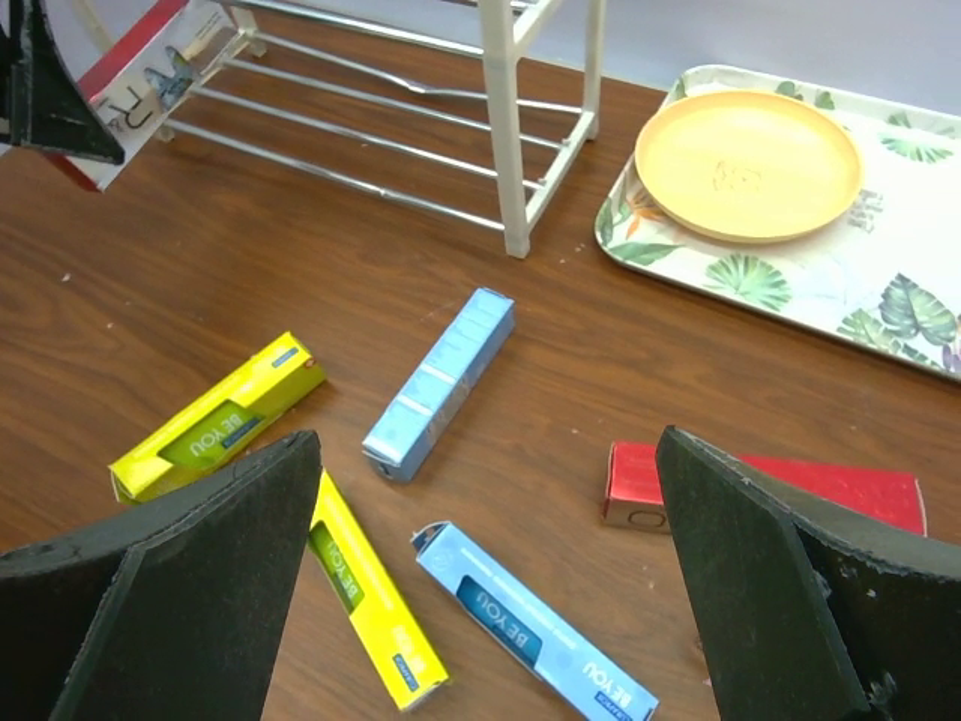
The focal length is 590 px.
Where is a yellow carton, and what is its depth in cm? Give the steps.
Location: (231, 413)
Edges: (120, 500), (311, 355)
Span in the image = √((311 - 120)² + (500 - 355)²) = 240 px
Actual span ≈ 16.5 cm
Depth = focal length × actual span / span in the image = 590 × 16.5 / 240 = 40.6 cm
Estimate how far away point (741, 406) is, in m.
0.45
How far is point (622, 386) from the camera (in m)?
0.46
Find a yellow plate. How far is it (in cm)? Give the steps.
Location: (745, 165)
Edges: (635, 166), (861, 166)
Span in the image = 861 - 635 = 226 px
Actual span ≈ 19.9 cm
Depth = focal length × actual span / span in the image = 590 × 19.9 / 226 = 52.0 cm
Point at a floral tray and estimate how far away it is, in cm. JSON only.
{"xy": [873, 281], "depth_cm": 49.0}
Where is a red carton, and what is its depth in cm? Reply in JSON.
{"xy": [886, 496], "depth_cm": 35.8}
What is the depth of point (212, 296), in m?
0.54
